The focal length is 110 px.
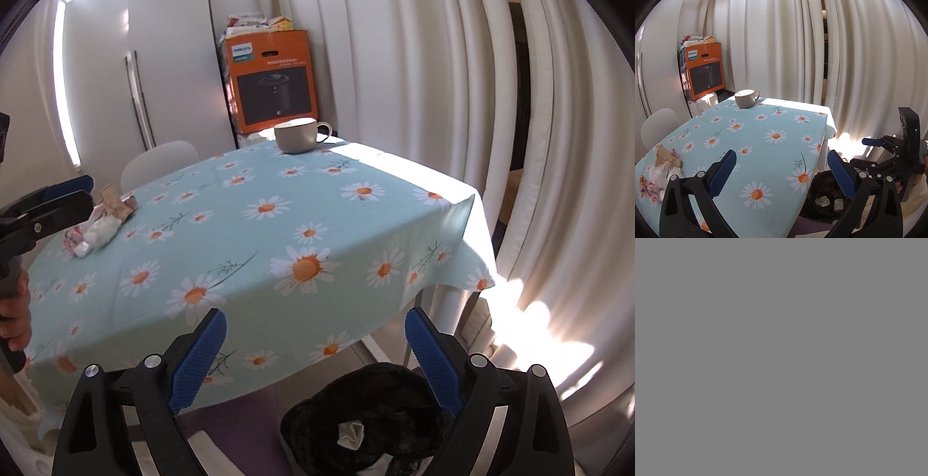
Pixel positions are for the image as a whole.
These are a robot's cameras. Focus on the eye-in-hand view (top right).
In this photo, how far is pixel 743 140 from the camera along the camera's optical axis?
32.0 cm

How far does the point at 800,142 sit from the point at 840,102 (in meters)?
0.576

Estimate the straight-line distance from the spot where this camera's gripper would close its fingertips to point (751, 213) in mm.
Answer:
141

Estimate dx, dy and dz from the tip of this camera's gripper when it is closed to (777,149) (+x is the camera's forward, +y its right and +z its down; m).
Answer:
(0.158, -0.009, 0.044)

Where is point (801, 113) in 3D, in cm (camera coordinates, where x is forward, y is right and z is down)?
(45.5, 8.3, -2.3)

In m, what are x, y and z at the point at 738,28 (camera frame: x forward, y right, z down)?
(0.786, -0.430, -0.903)

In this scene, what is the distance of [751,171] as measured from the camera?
0.229m

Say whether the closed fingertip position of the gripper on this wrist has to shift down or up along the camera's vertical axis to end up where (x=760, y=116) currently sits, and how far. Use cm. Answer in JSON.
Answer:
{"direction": "up", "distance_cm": 4.6}

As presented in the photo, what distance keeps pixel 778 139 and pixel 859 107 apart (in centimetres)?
75.2

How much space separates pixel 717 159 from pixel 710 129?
180 millimetres

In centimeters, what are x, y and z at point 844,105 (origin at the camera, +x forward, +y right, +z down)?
(74.3, 46.7, -10.0)

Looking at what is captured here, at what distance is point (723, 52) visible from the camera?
3.299 ft

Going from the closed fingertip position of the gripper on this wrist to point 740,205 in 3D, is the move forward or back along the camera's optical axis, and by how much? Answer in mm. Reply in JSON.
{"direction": "forward", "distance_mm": 24}

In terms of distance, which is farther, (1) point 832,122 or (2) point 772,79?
(2) point 772,79

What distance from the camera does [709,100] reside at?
3.180ft

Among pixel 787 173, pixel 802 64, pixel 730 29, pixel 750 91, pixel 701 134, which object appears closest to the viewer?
pixel 787 173

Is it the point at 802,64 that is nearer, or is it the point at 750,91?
the point at 750,91

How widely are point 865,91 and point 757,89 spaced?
0.945 meters

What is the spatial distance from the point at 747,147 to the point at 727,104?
40.3 cm

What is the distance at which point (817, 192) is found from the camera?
16.34 inches

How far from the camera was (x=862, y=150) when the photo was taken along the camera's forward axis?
0.811m

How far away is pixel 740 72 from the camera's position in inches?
40.63

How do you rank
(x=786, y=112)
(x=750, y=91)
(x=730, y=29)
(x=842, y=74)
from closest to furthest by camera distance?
(x=786, y=112), (x=750, y=91), (x=842, y=74), (x=730, y=29)

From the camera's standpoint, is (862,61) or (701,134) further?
(862,61)

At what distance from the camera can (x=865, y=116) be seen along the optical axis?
0.735 metres

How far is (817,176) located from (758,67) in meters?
0.930

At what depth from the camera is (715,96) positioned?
103.2cm
